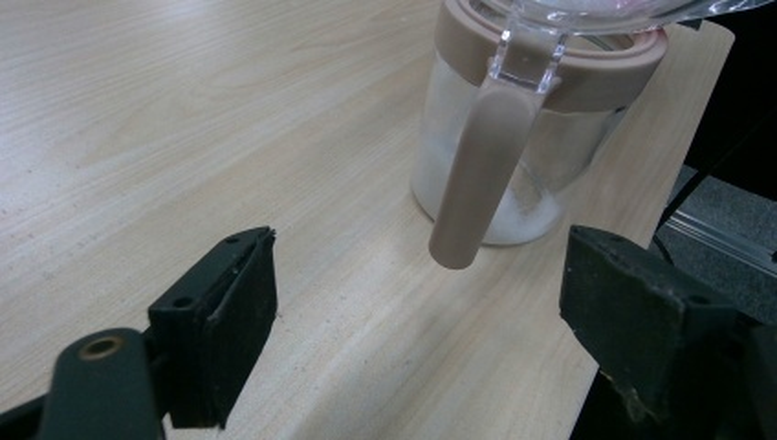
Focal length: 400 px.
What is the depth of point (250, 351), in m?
0.080
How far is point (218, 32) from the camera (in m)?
0.297
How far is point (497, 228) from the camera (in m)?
0.179
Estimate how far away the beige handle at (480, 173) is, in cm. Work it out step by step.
True size: about 1.7 cm
Opposite edges: (453, 163), (506, 184)
Size in the image = sqrt((506 - 453)^2 + (184 - 163)^2) = 57 px
Depth = focal length * true size / size in the image = 400 * 1.7 / 57 = 11.9 cm
